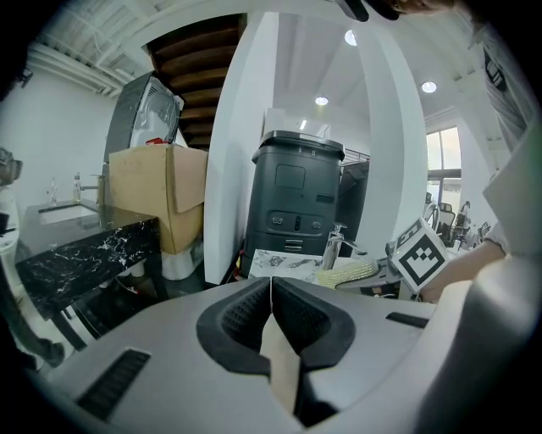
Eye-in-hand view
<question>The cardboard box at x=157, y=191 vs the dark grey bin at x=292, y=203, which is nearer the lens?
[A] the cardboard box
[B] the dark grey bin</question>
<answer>[A] the cardboard box</answer>
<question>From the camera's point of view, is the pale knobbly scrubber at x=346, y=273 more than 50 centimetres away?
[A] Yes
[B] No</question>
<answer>[B] No</answer>
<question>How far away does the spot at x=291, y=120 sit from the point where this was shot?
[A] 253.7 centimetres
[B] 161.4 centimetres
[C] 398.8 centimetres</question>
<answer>[C] 398.8 centimetres</answer>
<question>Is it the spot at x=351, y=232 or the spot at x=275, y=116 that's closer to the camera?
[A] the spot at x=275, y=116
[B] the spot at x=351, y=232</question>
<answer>[B] the spot at x=351, y=232</answer>
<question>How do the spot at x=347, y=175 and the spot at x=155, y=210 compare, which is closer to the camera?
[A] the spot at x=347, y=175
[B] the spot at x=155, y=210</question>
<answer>[B] the spot at x=155, y=210</answer>
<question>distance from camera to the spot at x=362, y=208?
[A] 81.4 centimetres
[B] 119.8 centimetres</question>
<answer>[A] 81.4 centimetres</answer>
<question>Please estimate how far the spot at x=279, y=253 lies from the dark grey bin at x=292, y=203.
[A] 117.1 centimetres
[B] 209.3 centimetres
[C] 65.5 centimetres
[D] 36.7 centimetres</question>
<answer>[D] 36.7 centimetres</answer>
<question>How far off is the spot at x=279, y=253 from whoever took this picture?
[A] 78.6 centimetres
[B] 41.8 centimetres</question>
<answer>[B] 41.8 centimetres</answer>
